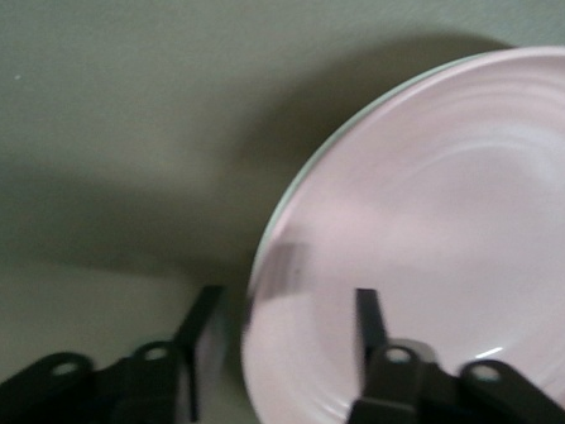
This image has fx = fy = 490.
### In the tool frame, what is the left/right and up/down move toward the plate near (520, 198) in m? Reply in plain English.
0.090 metres to the right and 0.039 metres up, then it's aligned.

### Is the plate still farther away than 0.022 metres along the line the tool tip is pointing?
yep

